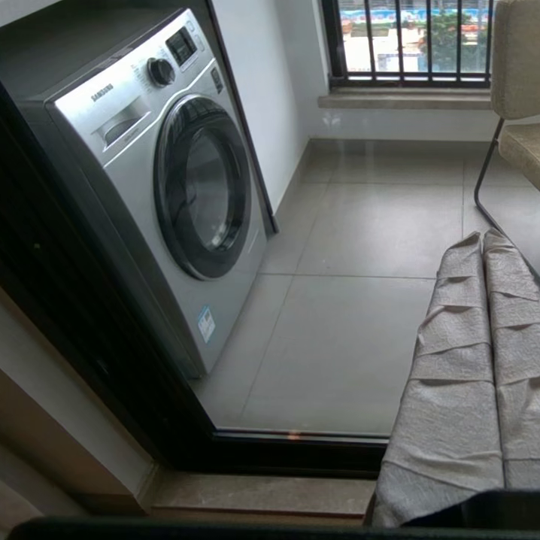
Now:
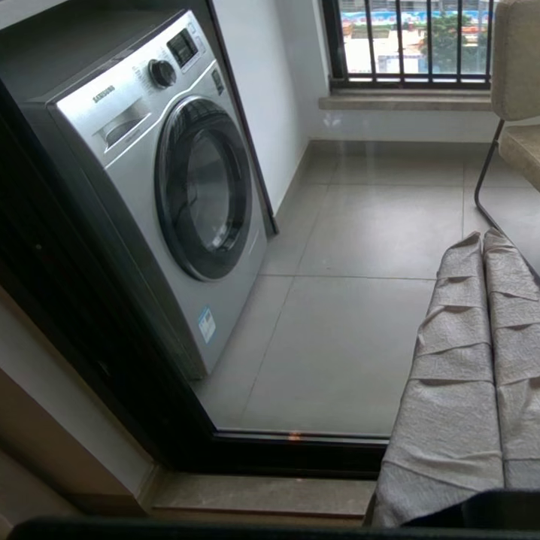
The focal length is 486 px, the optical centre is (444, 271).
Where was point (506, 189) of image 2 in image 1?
[506, 188]
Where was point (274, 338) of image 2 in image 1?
[274, 337]
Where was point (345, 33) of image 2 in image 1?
[345, 31]
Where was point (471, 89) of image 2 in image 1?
[471, 87]
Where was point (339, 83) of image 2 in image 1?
[338, 82]
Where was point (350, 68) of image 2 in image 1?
[350, 67]
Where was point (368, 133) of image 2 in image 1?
[367, 132]
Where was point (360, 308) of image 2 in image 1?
[360, 307]
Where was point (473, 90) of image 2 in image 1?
[473, 89]
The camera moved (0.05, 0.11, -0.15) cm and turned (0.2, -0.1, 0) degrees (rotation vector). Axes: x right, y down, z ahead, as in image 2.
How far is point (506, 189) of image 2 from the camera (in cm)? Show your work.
Same point in image 1: (506, 188)
Lens distortion: small
With the camera's turn undone = (506, 188) rotated by (-0.2, 0.1, 0) degrees = (507, 190)
Parallax in x = 507 − 506 = 1 px, too small to triangulate
Estimated depth ≈ 163.3 cm
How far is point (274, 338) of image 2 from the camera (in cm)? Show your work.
Same point in image 1: (274, 337)
Lens distortion: small
With the camera's turn undone = (274, 337) rotated by (-0.2, 0.1, 0) degrees = (275, 339)
Parallax in x = 275 − 274 = 1 px, too small to triangulate
Estimated depth ≈ 125.9 cm
